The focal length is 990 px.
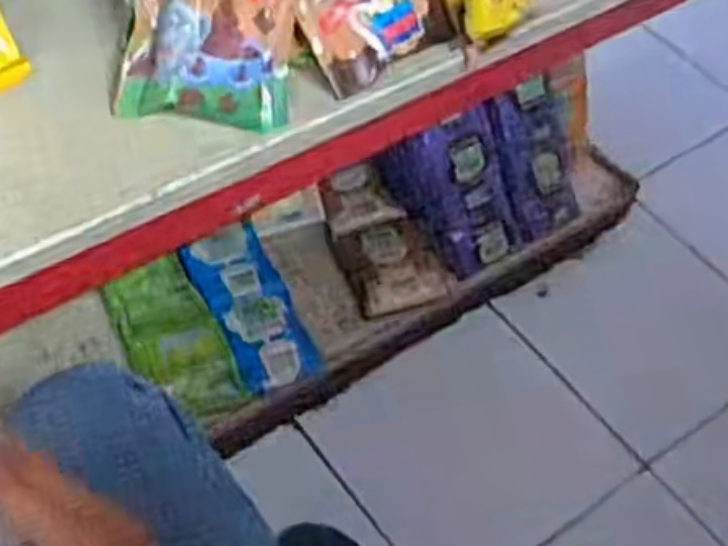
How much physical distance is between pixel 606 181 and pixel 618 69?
1.195ft

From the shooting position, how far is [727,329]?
4.281 feet

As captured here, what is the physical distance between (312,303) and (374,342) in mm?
82

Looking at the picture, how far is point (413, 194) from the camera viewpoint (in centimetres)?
113.5

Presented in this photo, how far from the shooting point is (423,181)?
1126 millimetres

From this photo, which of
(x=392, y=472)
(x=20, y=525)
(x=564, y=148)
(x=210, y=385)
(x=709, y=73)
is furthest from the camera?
(x=709, y=73)

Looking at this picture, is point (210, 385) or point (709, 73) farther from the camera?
point (709, 73)

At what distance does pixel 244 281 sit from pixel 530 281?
36.5 centimetres

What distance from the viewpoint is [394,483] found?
108.2 centimetres

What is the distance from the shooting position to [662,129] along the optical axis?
1.58 m

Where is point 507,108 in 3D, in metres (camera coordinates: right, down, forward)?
(0.160, -0.187, 1.142)

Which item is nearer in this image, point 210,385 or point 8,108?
point 8,108

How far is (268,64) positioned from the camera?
26.42 inches

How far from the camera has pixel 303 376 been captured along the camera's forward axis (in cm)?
101.8

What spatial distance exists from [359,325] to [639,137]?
69.2cm

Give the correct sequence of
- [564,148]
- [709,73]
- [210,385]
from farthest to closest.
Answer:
1. [709,73]
2. [564,148]
3. [210,385]

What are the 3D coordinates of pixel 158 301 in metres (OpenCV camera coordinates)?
(-0.217, 0.030, 1.029)

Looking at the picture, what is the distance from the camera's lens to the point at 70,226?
597mm

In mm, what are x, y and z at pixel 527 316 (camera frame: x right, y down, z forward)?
(193, 51, 1229)

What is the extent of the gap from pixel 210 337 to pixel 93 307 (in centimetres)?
14.4

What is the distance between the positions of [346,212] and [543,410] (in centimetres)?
31.2

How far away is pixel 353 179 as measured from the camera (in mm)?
1152

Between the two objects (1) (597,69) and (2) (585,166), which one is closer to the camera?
(2) (585,166)
